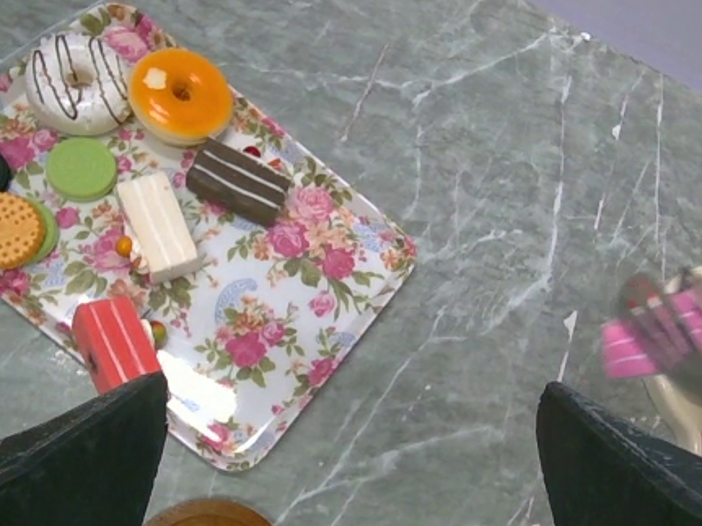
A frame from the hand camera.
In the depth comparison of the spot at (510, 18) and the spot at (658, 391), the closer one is the spot at (658, 391).
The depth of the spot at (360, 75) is 53.2cm.
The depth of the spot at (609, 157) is 56.9cm.
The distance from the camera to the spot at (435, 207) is 50.8cm.
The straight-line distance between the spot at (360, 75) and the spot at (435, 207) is 12.6cm.
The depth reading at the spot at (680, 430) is 48.6cm.
